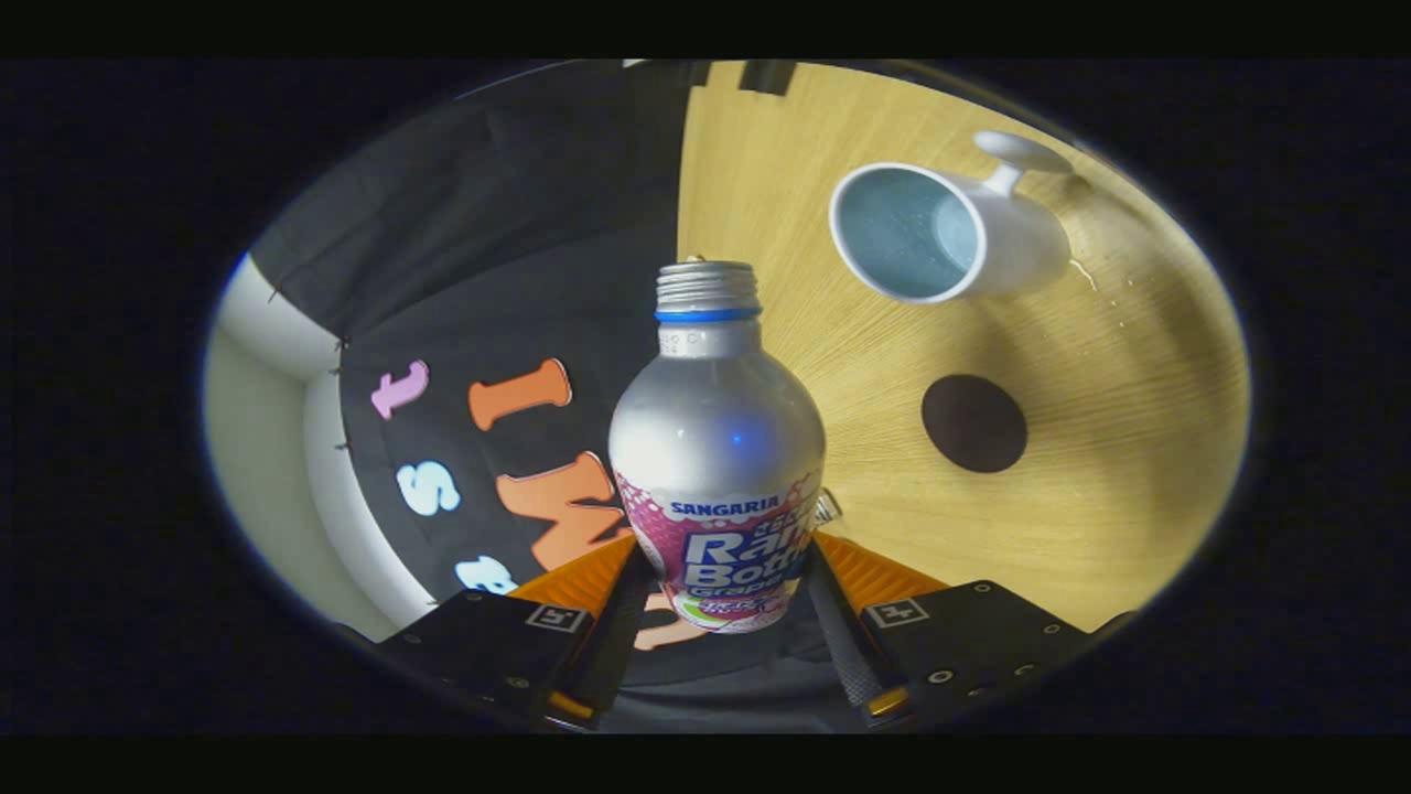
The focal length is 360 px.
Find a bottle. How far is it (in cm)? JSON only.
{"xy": [718, 422], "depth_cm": 8.5}
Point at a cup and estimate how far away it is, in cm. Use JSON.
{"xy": [943, 238], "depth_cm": 11.6}
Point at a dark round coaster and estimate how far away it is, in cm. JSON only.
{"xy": [972, 417], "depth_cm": 16.6}
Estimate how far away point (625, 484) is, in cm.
9.9
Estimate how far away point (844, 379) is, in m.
0.28
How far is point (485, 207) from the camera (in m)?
0.47
